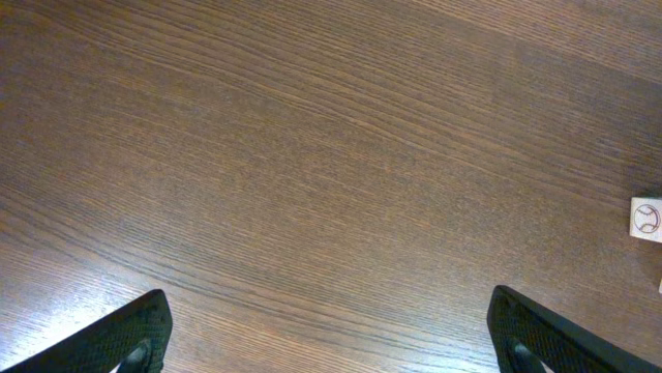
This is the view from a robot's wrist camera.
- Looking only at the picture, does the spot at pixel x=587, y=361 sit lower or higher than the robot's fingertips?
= lower
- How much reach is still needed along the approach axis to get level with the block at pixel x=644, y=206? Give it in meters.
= 0.146
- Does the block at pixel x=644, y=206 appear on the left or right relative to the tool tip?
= right
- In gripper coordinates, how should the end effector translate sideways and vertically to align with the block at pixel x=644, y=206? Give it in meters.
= 0.234 right and 0.050 down
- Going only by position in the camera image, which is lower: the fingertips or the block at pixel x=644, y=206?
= the fingertips
